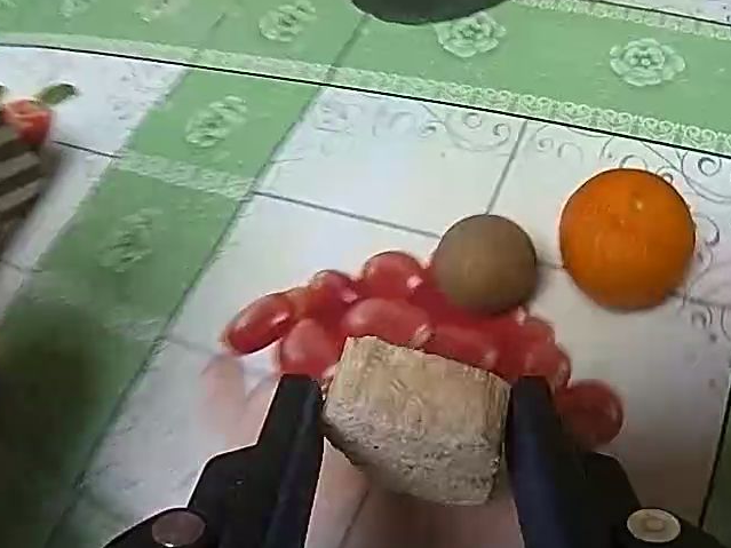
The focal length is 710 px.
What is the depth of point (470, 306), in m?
0.157
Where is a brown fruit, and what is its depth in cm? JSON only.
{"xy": [482, 265], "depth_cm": 15.1}
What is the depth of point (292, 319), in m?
0.170
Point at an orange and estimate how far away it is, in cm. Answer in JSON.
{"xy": [628, 229], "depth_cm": 14.1}
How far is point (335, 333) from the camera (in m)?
0.165
